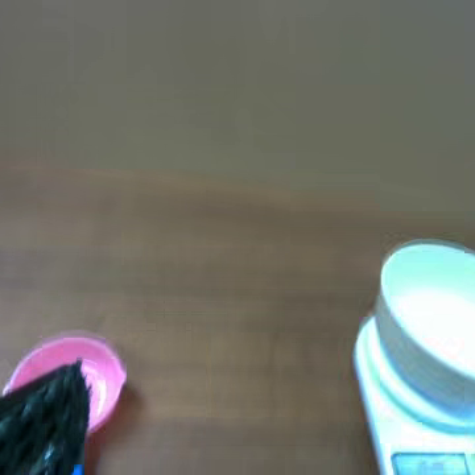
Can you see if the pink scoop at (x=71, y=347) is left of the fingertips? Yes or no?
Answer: yes
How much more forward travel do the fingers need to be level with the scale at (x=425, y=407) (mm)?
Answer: about 190 mm
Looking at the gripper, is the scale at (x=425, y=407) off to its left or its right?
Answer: right
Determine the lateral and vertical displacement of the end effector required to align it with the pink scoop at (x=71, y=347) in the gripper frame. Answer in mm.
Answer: left by 171 mm, down by 146 mm
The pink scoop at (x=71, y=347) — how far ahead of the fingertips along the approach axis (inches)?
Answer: about 7.2 in
